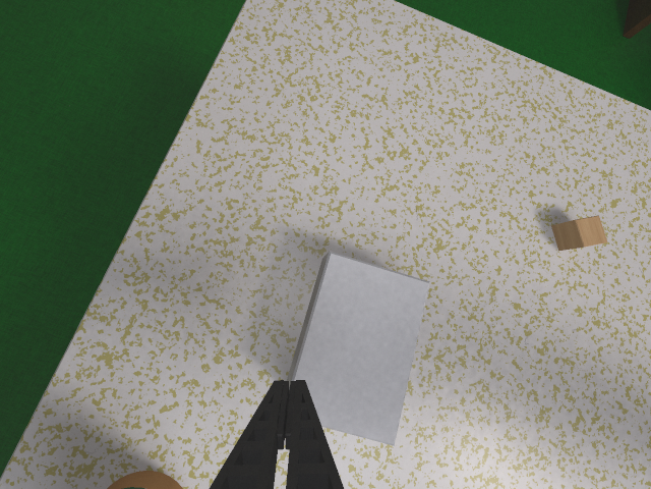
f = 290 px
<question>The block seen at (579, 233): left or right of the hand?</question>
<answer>Right.</answer>
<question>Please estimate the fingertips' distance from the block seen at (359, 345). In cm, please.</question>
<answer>5.3 centimeters.</answer>
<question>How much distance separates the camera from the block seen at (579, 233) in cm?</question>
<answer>20.9 centimeters.</answer>
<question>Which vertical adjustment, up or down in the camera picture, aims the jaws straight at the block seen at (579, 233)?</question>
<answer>Up.</answer>
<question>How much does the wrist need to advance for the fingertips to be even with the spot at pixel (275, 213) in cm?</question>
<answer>11.2 centimeters.</answer>
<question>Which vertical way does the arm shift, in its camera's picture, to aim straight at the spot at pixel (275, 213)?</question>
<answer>Up.</answer>
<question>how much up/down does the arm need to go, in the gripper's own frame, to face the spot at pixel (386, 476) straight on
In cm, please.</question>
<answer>Down 11.2 centimeters.</answer>
